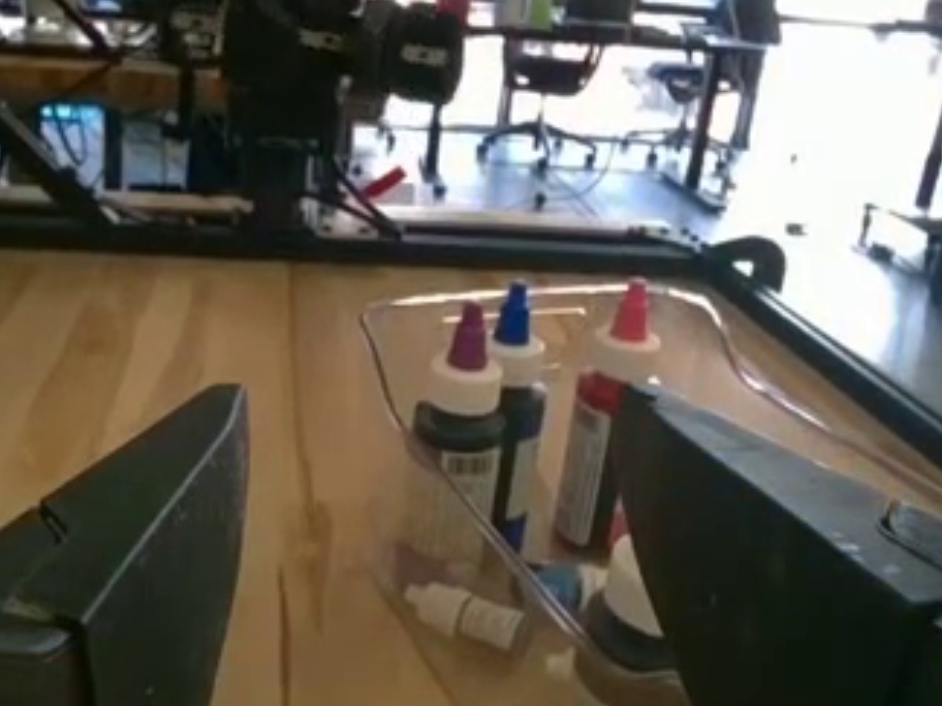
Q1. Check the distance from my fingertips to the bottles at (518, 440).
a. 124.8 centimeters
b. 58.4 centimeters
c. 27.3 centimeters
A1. c. 27.3 centimeters

